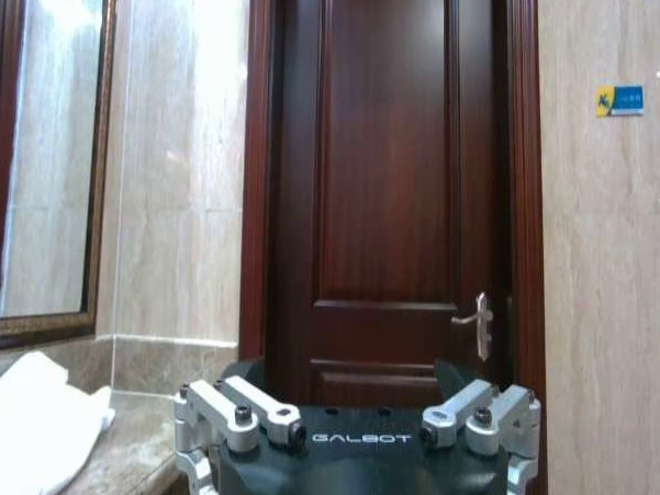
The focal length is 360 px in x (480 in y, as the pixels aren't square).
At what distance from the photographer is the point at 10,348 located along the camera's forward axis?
74.5 centimetres

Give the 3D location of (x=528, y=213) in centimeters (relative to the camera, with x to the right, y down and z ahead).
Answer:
(53.5, -6.9, 95.2)

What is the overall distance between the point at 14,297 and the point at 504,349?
1447 millimetres

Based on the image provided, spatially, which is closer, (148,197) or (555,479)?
(555,479)

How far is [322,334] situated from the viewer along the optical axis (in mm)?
1102

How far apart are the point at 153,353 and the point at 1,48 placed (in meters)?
0.908

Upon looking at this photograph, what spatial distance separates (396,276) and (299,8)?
2.408ft

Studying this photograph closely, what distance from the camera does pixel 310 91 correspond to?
3.815 ft

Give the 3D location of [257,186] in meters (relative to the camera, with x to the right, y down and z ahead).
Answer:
(-0.206, -0.133, 1.031)

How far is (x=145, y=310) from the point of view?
106.2 cm

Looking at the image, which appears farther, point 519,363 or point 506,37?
point 506,37

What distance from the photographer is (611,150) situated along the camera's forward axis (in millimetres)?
962

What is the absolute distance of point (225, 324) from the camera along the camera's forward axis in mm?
1032

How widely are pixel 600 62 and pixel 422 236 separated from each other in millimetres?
604

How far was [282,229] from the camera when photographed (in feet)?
3.718

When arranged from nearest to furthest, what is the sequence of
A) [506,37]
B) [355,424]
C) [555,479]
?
[355,424] < [555,479] < [506,37]

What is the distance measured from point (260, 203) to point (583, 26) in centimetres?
98.9

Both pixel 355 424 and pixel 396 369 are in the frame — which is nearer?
pixel 355 424

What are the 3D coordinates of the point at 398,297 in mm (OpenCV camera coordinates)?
(209, 114, 1088)

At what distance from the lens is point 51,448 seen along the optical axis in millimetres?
605

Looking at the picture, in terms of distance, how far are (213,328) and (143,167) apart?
43.8 cm

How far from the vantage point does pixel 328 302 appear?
110.7 centimetres

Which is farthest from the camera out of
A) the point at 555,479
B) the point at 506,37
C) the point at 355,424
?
the point at 506,37
